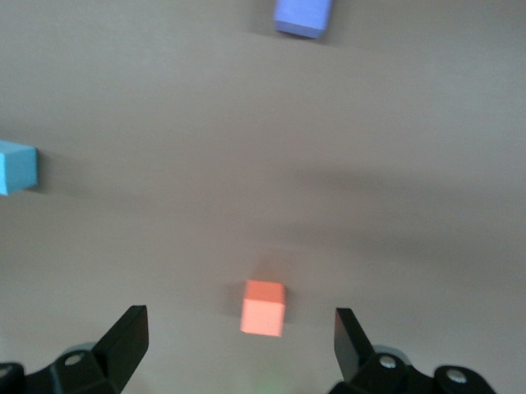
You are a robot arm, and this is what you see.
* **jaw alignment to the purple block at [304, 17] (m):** right 0.060, then up 0.249
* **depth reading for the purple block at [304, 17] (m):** 0.377
